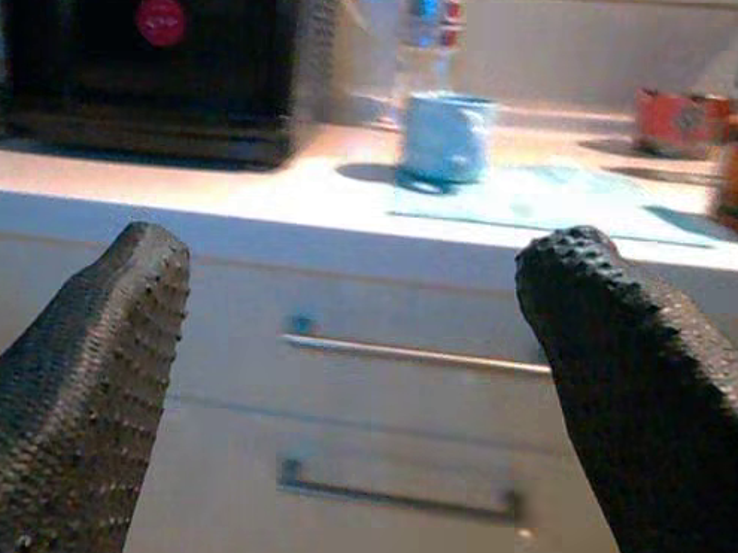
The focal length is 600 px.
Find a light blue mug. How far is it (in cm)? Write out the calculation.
Position in the image: (448, 127)
Endpoints: (404, 129), (486, 145)
Size in the image = sqrt((486 - 404)**2 + (145 - 129)**2) = 84 px
Real size ~ 7.2 cm
Depth = focal length * real size / size in the image = 600 * 7.2 / 84 = 51.4 cm
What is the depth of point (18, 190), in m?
0.422
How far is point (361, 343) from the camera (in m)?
0.406
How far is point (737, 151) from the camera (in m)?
0.442
